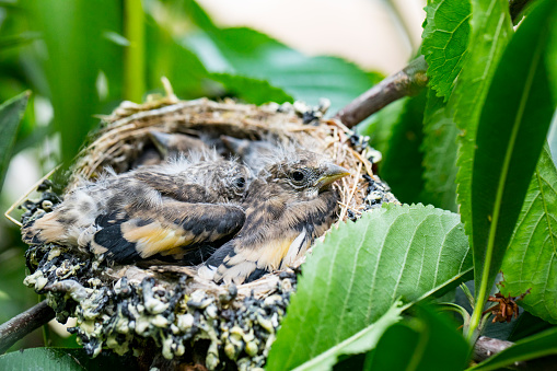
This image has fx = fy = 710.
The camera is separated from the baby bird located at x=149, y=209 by 194 millimetres.
